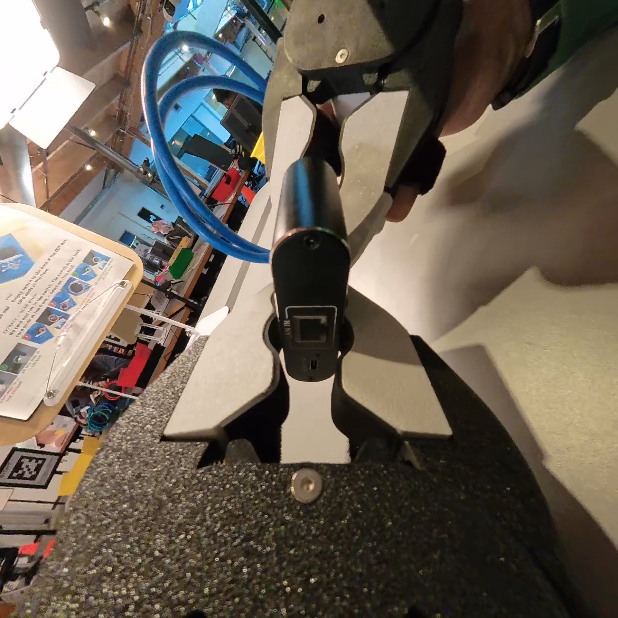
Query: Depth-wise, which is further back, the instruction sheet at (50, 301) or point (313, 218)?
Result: The instruction sheet at (50, 301) is further away.
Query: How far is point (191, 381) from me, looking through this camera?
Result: That's 7.5 cm.
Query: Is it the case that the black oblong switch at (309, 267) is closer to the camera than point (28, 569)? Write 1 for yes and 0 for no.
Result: 1
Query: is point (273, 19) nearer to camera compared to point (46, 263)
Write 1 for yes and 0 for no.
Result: 0
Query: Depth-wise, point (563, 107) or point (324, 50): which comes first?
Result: Point (324, 50), by the look of it.
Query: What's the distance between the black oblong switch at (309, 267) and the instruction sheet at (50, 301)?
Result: Around 53.0 cm.
